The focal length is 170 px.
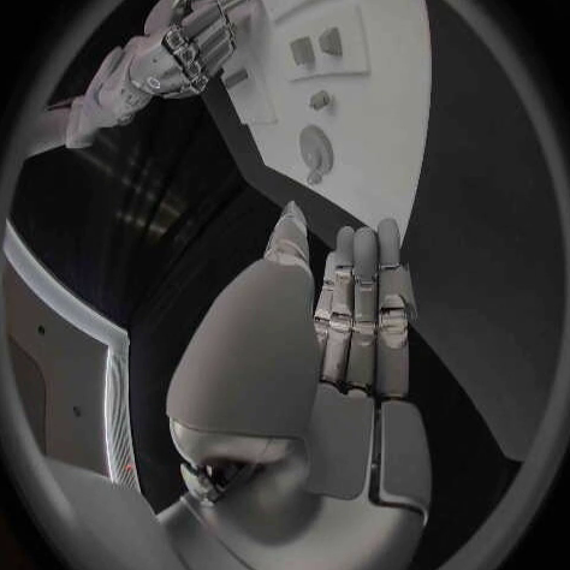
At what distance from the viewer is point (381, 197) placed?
16.2 centimetres

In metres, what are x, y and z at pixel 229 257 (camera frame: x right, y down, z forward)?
(-0.399, -0.155, 1.113)

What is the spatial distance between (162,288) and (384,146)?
5.861 ft

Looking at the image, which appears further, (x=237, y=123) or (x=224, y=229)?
(x=224, y=229)

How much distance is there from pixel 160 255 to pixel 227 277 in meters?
0.858

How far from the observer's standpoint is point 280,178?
392 millimetres

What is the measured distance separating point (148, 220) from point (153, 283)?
55.0 centimetres

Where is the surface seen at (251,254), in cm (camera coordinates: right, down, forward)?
(-21.7, -16.1, 104.3)

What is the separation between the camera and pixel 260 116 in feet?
0.762

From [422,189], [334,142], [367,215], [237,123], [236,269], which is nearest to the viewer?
[422,189]

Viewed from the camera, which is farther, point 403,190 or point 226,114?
point 226,114

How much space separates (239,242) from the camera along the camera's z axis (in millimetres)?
1137

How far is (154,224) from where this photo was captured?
110.2 cm

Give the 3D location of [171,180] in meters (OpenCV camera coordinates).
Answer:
(-0.908, -0.664, 1.011)

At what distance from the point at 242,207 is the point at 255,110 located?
1.161 meters

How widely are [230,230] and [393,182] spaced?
1265 mm

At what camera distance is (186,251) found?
139.4cm

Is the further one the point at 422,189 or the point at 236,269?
the point at 236,269

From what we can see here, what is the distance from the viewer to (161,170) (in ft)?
2.999

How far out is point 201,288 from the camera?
3.624 ft

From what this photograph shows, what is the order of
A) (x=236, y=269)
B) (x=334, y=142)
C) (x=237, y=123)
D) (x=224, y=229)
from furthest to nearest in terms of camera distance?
(x=224, y=229) > (x=236, y=269) > (x=237, y=123) > (x=334, y=142)

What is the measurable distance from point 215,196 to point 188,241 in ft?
1.429

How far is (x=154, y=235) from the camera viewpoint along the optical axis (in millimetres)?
1146
